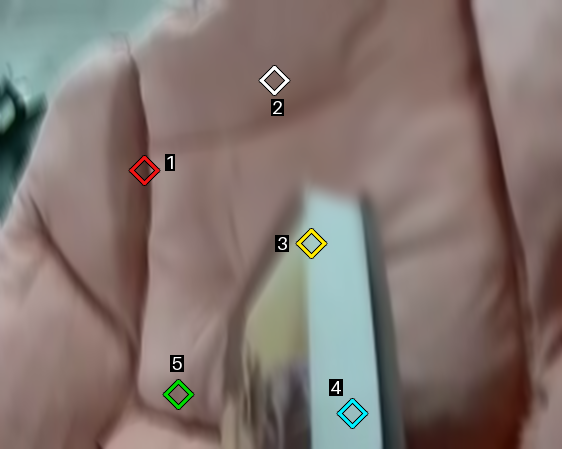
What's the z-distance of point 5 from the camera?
10.2 inches
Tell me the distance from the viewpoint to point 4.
2.8 inches
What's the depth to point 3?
4.1 inches
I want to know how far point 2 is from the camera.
10.9 inches
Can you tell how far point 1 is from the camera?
14.5 inches
